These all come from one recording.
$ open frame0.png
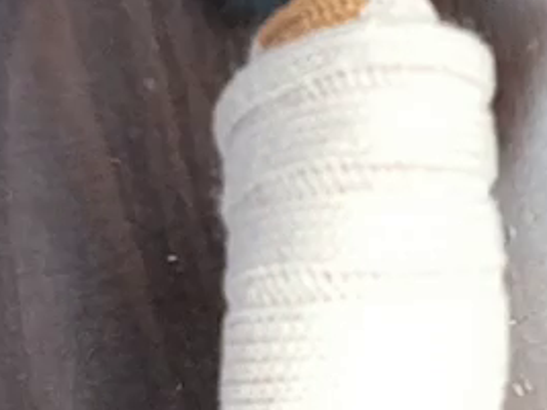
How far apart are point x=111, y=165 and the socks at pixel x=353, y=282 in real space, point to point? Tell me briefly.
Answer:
About 113 millimetres, straight-line.
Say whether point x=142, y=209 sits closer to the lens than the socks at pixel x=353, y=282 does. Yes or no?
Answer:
No
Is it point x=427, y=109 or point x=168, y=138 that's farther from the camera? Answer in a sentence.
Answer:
The more distant is point x=168, y=138.
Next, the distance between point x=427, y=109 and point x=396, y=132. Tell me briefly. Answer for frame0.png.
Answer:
5 millimetres or so.
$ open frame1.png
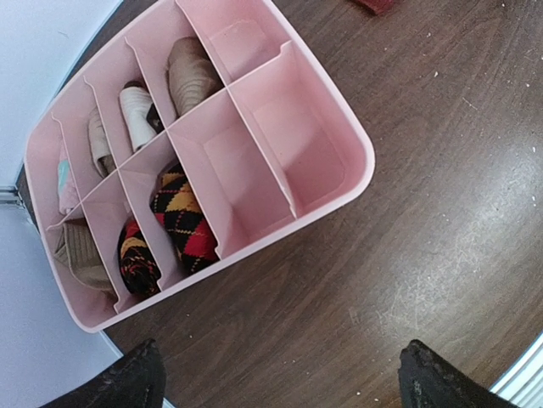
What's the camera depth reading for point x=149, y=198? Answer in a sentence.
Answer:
I'd say 239 millimetres.
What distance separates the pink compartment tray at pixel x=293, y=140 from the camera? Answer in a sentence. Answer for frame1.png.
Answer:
I'd say 255 millimetres.
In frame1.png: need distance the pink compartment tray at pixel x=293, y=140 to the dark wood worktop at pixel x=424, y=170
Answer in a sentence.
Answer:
I get 125 millimetres.
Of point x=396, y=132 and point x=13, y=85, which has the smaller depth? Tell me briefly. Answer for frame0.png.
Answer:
Point x=396, y=132, I think.
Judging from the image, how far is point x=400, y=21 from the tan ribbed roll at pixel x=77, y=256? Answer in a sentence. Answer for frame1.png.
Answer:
The distance is about 399 millimetres.
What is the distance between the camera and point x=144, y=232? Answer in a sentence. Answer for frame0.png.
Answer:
That's 167 millimetres.
